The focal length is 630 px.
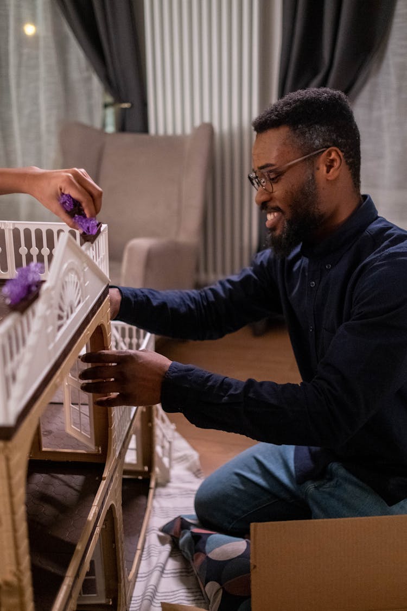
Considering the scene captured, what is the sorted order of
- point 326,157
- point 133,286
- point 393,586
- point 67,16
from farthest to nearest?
point 67,16 → point 133,286 → point 326,157 → point 393,586

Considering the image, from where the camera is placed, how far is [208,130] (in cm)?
300

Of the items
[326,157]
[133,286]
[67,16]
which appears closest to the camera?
[326,157]

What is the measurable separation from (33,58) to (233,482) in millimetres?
2586

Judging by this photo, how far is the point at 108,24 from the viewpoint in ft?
10.4

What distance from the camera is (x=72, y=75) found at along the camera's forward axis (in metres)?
3.32

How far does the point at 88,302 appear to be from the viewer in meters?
1.01

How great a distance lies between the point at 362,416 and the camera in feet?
3.86

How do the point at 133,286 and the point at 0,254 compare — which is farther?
the point at 133,286

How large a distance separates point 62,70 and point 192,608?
2886mm

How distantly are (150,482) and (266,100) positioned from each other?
2.07m

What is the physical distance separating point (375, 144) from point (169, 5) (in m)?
1.20

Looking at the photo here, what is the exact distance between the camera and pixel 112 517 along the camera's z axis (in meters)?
1.27

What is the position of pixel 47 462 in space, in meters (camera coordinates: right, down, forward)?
(-0.33, 0.33, 1.33)

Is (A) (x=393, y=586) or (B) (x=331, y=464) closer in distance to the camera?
(A) (x=393, y=586)

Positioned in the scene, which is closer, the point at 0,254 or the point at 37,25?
the point at 0,254

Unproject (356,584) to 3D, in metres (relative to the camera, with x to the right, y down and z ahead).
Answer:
(0.27, 0.50, 1.13)

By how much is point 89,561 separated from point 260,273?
881mm

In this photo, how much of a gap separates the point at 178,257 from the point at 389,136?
1115 millimetres

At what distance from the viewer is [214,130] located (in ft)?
10.4

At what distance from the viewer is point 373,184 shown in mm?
2973

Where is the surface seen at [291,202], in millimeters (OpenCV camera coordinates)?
(195, -229, 1406)

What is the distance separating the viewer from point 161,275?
2.73 meters
